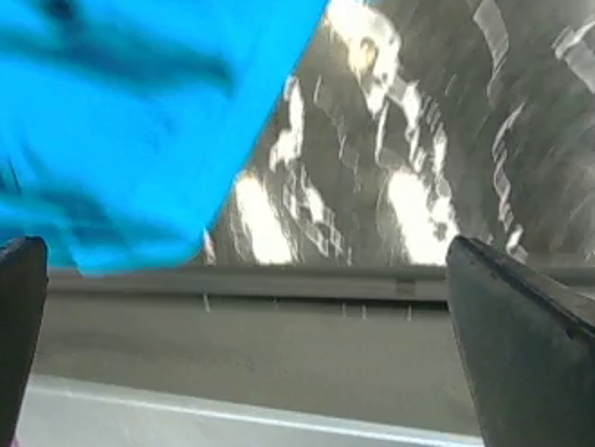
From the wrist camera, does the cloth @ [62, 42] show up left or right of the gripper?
Left
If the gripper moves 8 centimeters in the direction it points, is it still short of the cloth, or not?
Yes
